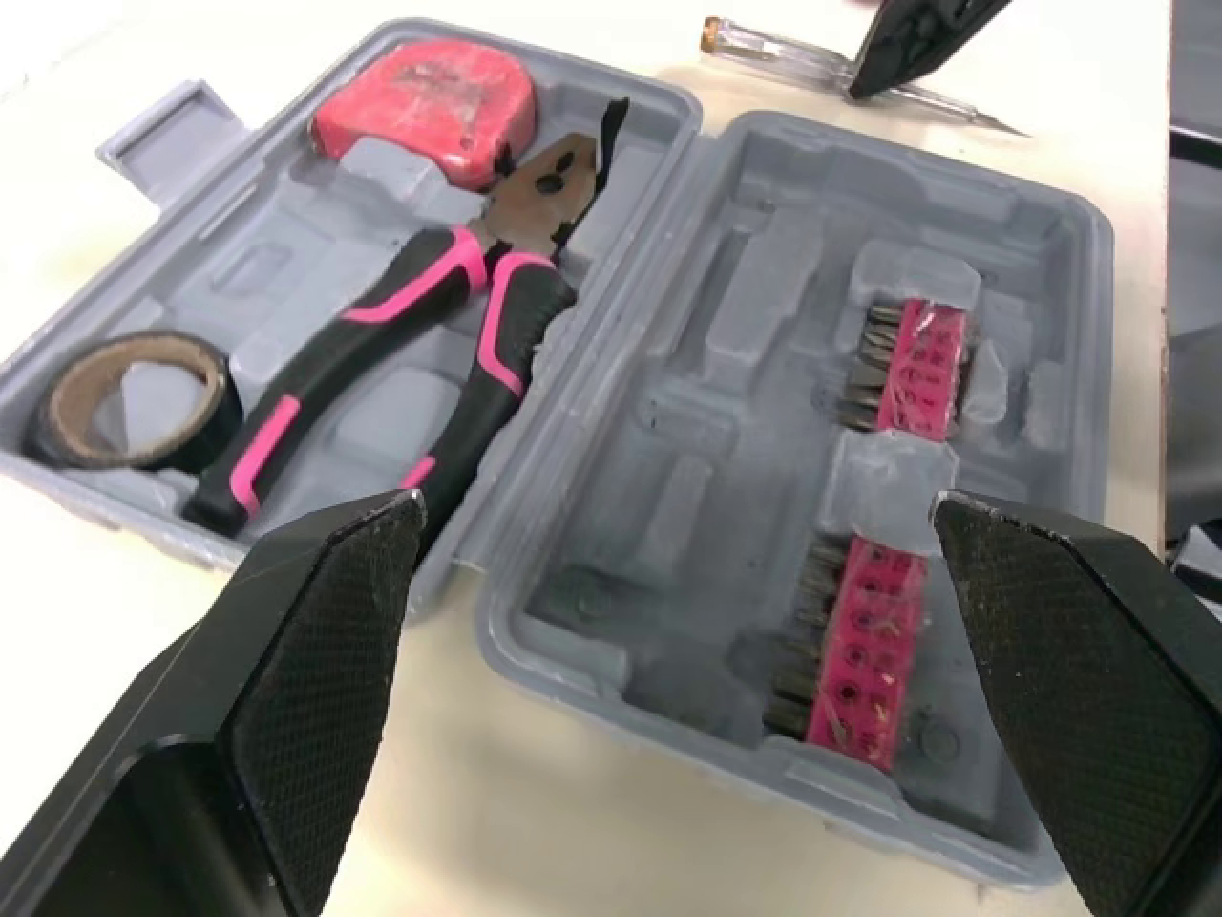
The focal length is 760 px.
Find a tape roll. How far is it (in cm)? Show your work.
Position in the image: (62, 440)
Opposite edges: (42, 397), (238, 404)
Apparent size = √((238 - 42)² + (404 - 397)²) = 196 px
Actual size ≈ 4.5 cm
Distance = focal length × actual size / apparent size = 760 × 4.5 / 196 = 17.4 cm
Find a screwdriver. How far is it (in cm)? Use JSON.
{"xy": [804, 65], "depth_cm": 28.9}
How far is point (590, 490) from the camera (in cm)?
17.0
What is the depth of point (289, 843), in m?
0.063
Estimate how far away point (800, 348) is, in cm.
20.0
